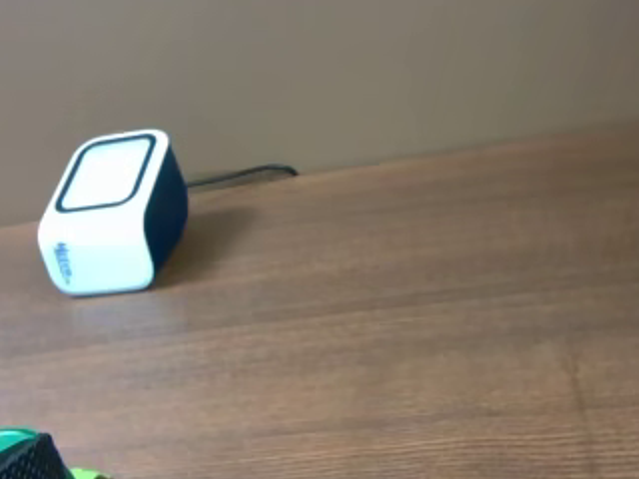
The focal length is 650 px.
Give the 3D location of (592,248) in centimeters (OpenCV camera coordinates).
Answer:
(18.1, 0.6, 41.5)

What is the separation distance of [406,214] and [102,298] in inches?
9.66

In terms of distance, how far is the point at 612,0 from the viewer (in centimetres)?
52.1

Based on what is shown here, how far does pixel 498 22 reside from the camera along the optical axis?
1.777ft

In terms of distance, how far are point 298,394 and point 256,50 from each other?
0.335 m

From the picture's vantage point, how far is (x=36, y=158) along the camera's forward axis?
0.660 meters

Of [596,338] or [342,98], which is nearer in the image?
[596,338]

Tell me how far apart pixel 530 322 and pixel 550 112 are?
28.0cm

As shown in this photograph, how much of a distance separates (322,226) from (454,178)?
0.403ft

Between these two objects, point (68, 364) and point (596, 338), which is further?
point (68, 364)

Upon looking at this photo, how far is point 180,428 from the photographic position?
0.366 metres

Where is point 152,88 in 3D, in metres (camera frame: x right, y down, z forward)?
(-0.152, -0.139, 0.609)

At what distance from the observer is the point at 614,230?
42.5cm

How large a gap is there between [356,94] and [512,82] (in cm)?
14.0

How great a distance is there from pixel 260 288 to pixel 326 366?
4.40 inches

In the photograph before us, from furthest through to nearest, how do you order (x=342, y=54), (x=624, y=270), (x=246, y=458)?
(x=342, y=54) > (x=624, y=270) > (x=246, y=458)

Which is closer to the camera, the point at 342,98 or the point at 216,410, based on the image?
the point at 216,410

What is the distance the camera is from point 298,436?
338 millimetres

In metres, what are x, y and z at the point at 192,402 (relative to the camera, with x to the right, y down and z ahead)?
(-0.072, 0.094, 0.382)

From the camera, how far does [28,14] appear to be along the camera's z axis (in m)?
0.587

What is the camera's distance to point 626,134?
54.7 cm

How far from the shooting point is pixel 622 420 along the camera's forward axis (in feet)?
0.957

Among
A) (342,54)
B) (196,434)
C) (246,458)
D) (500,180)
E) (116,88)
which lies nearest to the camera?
(246,458)
